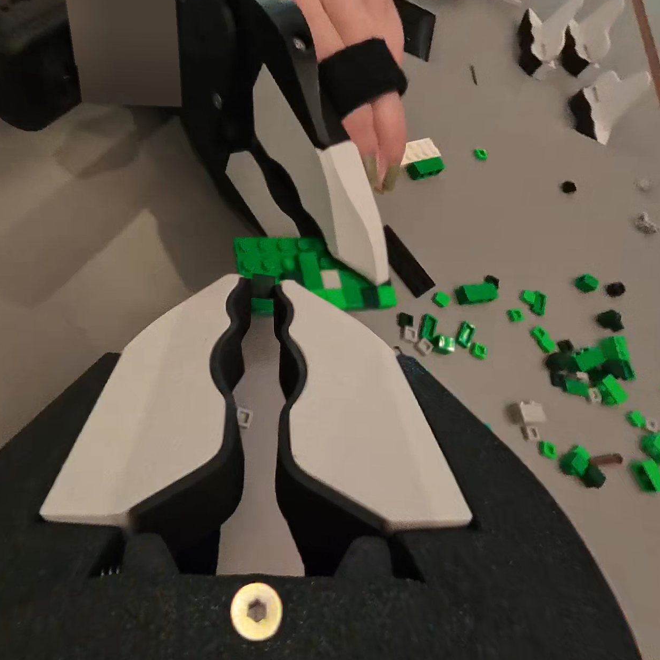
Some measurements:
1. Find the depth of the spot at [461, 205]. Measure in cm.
31.6
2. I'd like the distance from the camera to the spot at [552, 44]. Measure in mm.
460
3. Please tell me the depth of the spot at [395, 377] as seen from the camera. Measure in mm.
93
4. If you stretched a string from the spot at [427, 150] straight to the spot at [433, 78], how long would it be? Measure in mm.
88
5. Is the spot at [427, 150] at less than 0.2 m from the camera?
nope
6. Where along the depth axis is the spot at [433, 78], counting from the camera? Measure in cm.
35.8
